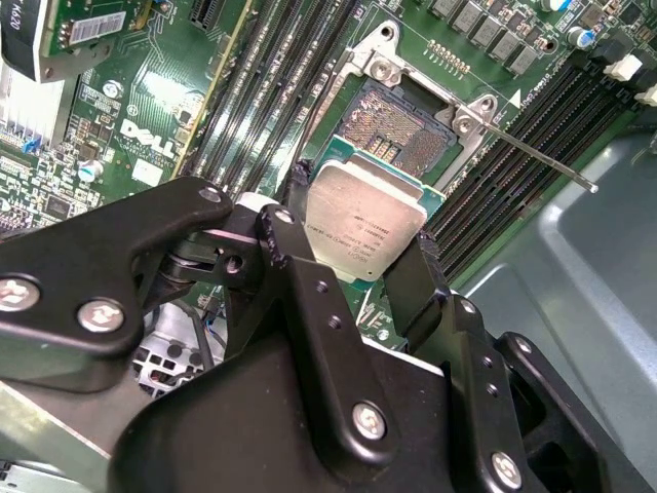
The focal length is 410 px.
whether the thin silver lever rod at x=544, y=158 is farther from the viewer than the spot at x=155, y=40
No

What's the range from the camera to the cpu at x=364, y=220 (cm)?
14 cm

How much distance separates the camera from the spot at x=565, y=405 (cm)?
10 cm

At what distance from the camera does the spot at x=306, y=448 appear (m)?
0.06 m

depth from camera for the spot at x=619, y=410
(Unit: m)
0.14 m

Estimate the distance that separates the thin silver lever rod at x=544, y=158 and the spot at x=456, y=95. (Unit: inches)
2 in

